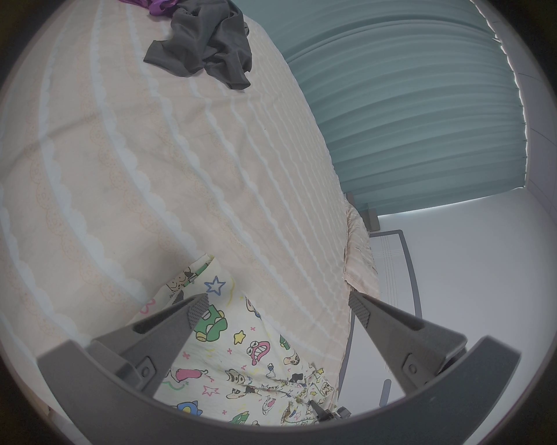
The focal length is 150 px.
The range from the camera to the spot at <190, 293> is 6 in.
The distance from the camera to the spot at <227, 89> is 10 in.
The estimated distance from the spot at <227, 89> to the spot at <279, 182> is 10 in.
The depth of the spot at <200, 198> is 7 in.
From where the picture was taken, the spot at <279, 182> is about 14 in away.
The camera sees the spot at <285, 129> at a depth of 17 in.
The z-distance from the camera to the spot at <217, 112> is 9 in.
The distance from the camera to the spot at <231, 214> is 9 in.
